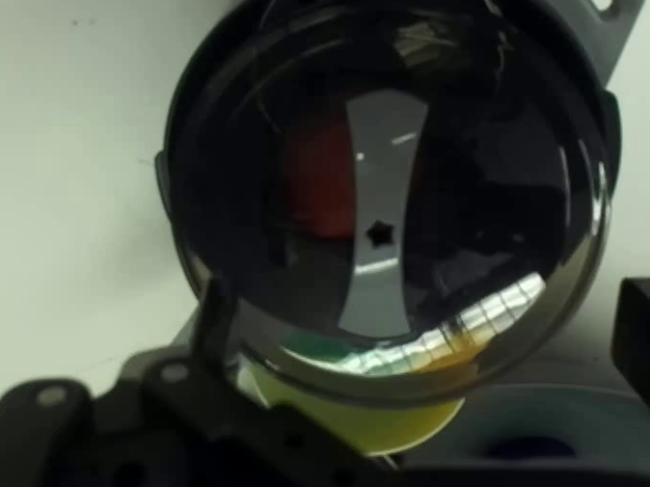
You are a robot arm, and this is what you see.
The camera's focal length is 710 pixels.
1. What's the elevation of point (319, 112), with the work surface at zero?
Its height is 8.8 cm.
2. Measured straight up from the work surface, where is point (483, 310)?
Its height is 9.2 cm.
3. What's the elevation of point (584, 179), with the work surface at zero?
It's 9.2 cm up.
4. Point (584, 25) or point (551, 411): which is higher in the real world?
It's point (584, 25).
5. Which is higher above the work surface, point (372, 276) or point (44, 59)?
Point (372, 276) is higher.
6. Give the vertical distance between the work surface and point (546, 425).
Its height is 1.8 cm.
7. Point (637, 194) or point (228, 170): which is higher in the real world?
Point (228, 170) is higher.
